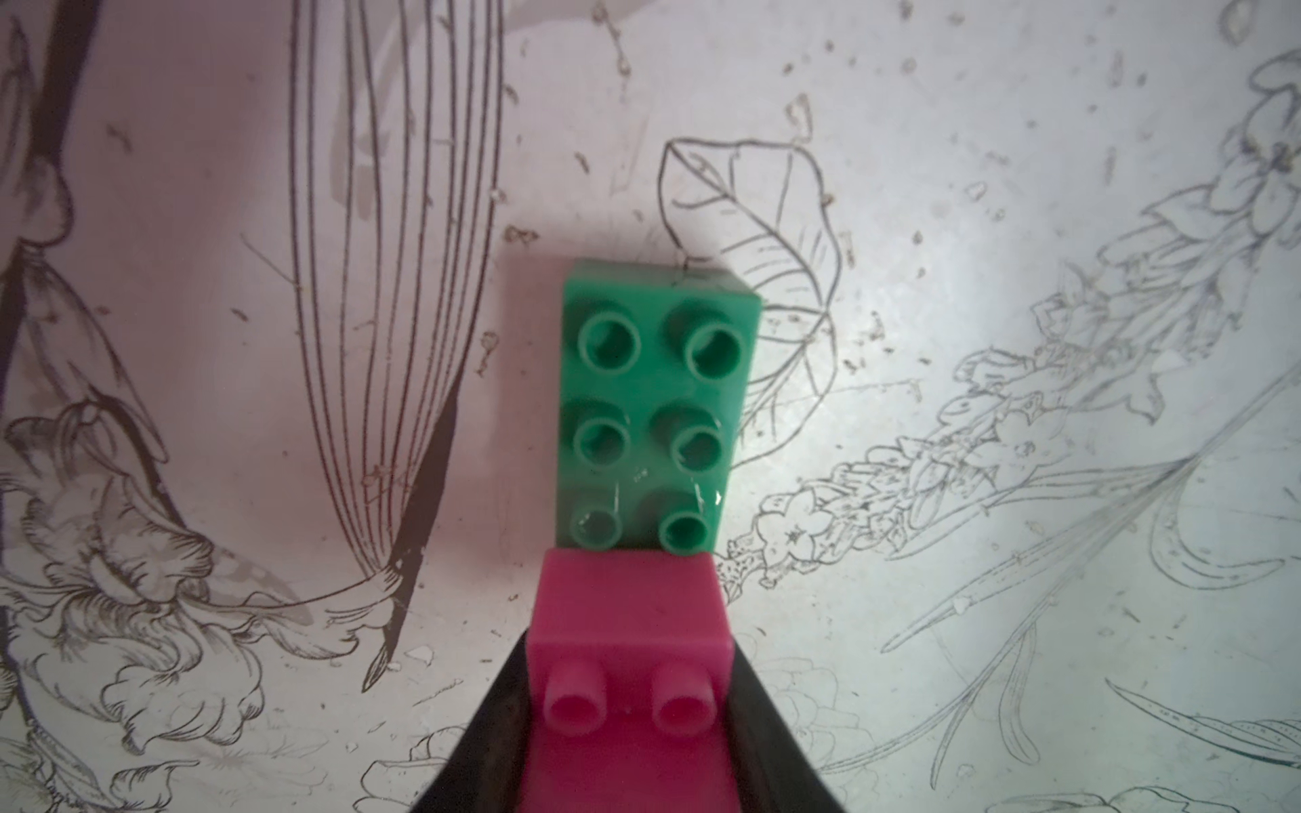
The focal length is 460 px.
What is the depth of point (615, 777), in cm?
6.7
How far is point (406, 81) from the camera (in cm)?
7.4
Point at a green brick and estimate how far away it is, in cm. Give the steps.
Pixel: (657, 351)
Edges: (561, 402), (739, 416)
Size in pixels = √((739 − 561)² + (416 − 402)²) = 179 px
Actual size ≈ 3.0 cm
Depth = focal length × actual size / size in pixels = 460 × 3.0 / 179 = 7.7 cm
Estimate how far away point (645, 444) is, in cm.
7.8
